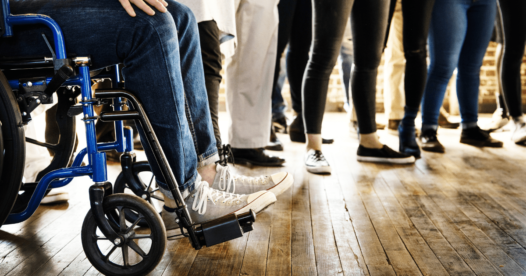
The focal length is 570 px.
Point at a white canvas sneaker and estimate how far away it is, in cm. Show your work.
Location: (215, 206)
Endpoints: (161, 216), (273, 194)
Span in the image = √((273 − 161)² + (216 − 194)²) = 114 px
Actual span ≈ 26.5 cm
Depth = focal length × actual span / span in the image = 570 × 26.5 / 114 = 132.5 cm
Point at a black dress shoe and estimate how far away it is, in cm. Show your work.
Location: (256, 157)
Endpoints: (232, 153), (284, 162)
Span in the image = √((284 − 232)² + (162 − 153)²) = 53 px
Actual span ≈ 20.2 cm
Depth = focal length × actual span / span in the image = 570 × 20.2 / 53 = 217.2 cm
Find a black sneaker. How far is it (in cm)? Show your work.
Location: (383, 155)
Endpoints: (356, 153), (415, 159)
Span in the image = √((415 − 356)² + (159 − 153)²) = 59 px
Actual span ≈ 23.2 cm
Depth = focal length × actual span / span in the image = 570 × 23.2 / 59 = 224.1 cm
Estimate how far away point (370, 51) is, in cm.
212.0
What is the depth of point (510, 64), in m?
2.646
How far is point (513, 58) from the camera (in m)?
2.618
